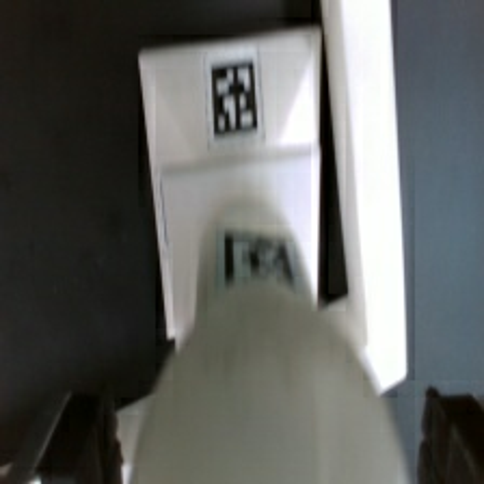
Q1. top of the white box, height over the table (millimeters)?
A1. 64 mm

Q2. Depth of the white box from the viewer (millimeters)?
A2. 158 mm

